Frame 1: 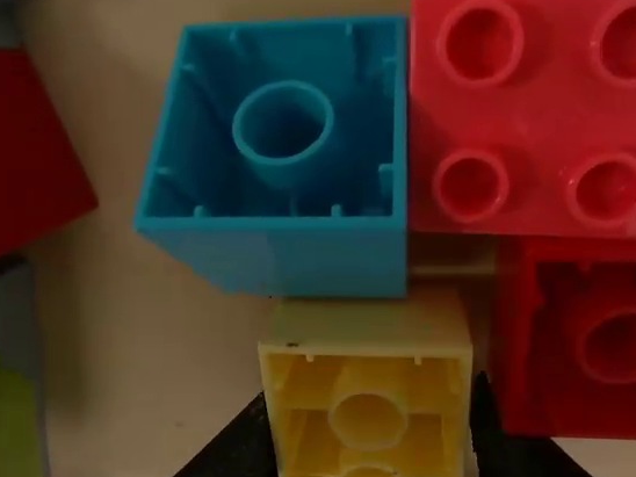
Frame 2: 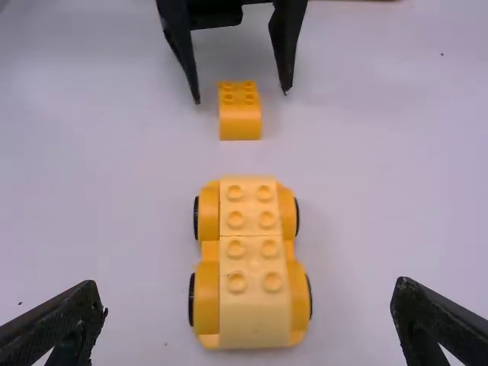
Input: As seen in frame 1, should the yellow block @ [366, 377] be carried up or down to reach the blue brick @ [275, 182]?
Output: up
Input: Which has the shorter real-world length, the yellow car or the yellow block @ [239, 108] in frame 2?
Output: the yellow block
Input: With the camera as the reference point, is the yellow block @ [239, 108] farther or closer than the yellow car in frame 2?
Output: farther
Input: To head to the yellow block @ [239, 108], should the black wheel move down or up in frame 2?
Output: up
